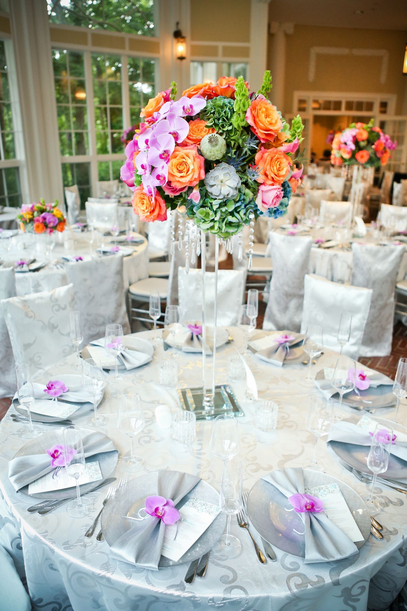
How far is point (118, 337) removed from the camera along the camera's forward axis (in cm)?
201

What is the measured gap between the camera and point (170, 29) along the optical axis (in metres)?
7.78

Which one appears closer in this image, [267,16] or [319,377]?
[319,377]

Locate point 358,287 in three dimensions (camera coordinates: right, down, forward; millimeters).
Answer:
(808, -92, 2426)

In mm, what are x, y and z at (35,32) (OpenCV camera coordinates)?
(-2303, -3737, 6359)

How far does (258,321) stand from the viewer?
448 cm

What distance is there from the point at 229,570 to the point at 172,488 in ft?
0.87

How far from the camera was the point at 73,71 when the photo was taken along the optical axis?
7.02 m

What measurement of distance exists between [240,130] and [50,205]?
256 centimetres

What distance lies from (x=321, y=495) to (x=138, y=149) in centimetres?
115

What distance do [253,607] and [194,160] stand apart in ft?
3.65

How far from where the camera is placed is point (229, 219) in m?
1.38

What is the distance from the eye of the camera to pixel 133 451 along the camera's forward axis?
1.46 meters

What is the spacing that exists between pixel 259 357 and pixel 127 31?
7174mm

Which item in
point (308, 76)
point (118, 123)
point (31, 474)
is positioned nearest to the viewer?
point (31, 474)

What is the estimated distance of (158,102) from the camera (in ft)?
4.58

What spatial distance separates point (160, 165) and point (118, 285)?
183cm

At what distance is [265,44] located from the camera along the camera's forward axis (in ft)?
26.7

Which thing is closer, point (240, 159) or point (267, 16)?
point (240, 159)

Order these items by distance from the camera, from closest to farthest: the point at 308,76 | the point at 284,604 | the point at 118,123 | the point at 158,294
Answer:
the point at 284,604, the point at 158,294, the point at 118,123, the point at 308,76

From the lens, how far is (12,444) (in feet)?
4.90

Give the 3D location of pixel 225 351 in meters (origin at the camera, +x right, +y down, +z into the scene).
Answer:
(0.10, 0.21, 2.15)

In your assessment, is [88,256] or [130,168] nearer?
[130,168]
